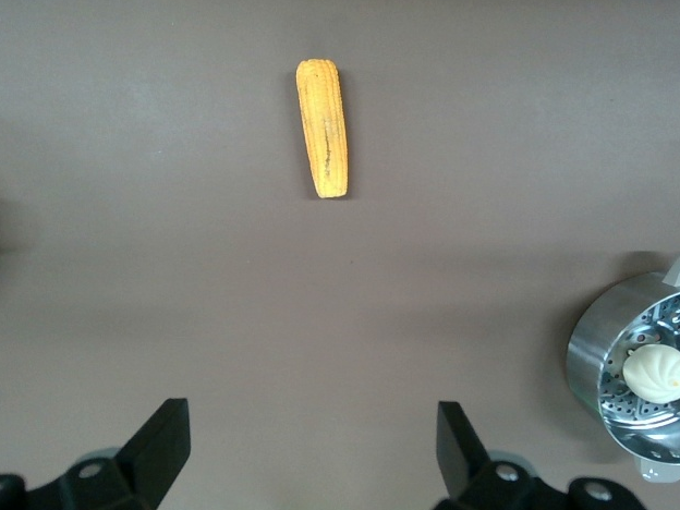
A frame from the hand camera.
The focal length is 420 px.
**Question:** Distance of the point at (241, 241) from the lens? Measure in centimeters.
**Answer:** 54.7 cm

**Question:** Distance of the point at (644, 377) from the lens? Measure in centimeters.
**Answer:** 55.7 cm

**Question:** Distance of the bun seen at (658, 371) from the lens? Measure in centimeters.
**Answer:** 54.7 cm

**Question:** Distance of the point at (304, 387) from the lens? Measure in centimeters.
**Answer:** 58.9 cm

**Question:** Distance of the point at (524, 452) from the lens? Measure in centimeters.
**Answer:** 61.3 cm

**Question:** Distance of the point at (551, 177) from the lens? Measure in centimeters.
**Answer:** 53.2 cm

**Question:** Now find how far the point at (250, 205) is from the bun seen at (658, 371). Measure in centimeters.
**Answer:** 57.8 cm

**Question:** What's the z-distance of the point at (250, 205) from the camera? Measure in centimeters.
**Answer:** 53.7 cm

